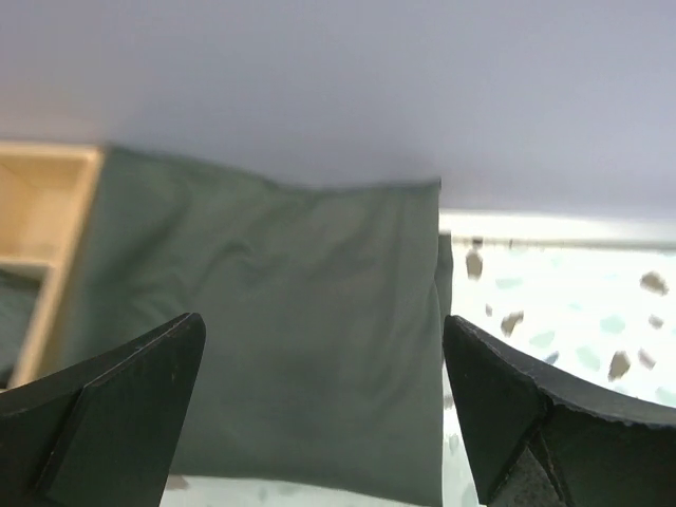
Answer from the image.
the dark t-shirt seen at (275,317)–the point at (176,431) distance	5 inches
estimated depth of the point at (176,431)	5 inches
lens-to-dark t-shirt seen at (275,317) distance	10 inches
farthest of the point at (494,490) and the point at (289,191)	the point at (289,191)
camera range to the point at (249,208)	11 inches
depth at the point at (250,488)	10 inches
